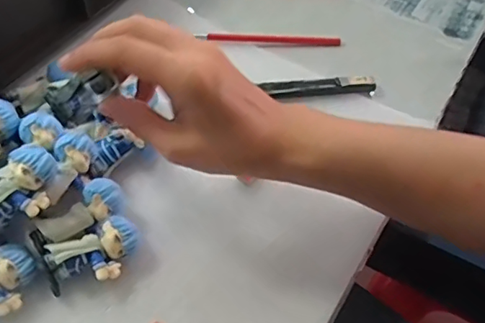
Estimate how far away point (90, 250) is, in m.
0.327
